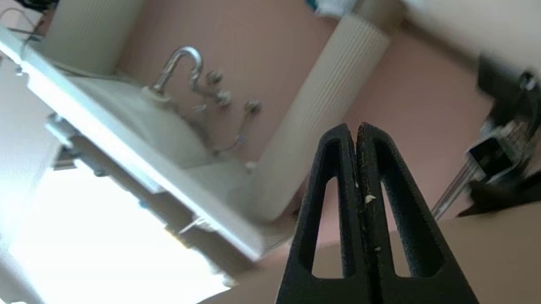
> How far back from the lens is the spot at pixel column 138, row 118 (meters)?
1.506 m
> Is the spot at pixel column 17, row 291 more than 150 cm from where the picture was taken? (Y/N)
Y
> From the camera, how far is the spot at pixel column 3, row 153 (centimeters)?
229.9 cm
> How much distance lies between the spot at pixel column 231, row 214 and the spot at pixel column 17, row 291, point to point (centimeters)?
154.7 cm
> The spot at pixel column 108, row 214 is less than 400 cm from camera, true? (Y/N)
Y
